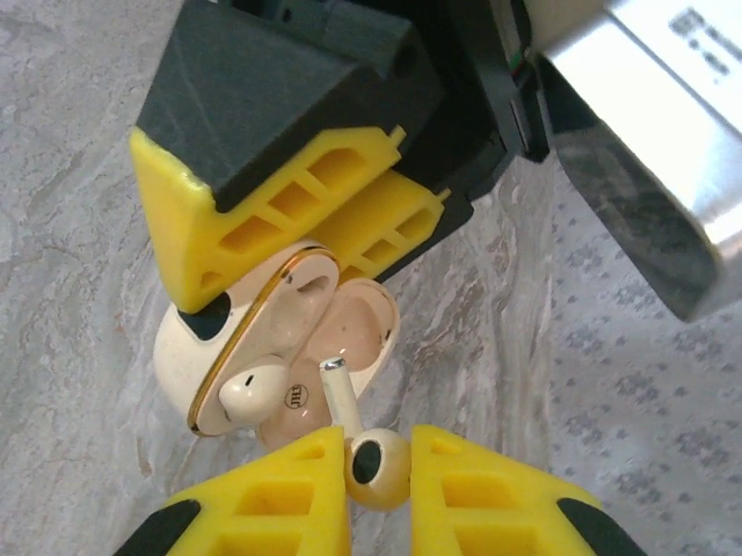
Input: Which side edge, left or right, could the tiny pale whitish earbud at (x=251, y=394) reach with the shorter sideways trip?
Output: left
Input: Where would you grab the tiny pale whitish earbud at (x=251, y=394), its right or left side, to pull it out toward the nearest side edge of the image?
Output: left
